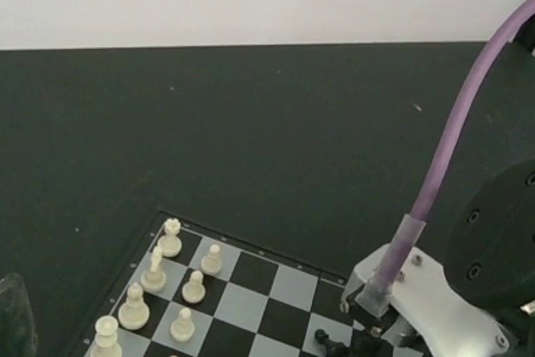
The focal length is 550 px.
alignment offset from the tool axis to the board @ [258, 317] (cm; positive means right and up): -1.9, -21.4
